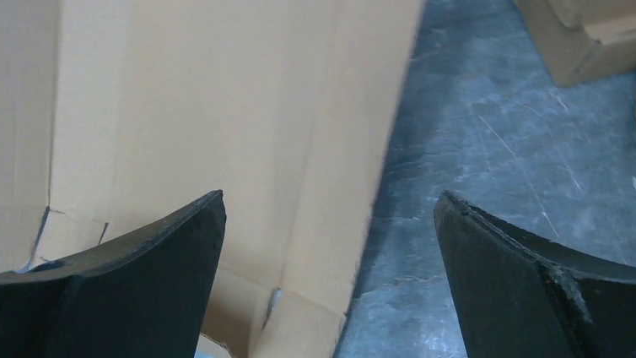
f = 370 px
What forward advance puts the fingertips level with the cardboard near <617, 46>?
Answer: roughly 13.7 cm
How far in front of the end effector tip, along its axis, is the box near <189, 74>?
Answer: roughly 15.8 cm
Q: lateral offset of the cardboard near <617, 46> from the end effector's fingertips.
Answer: right by 19.9 cm
what's the side-to-side gap from the fingers to the box near <189, 74>
Answer: left by 11.6 cm
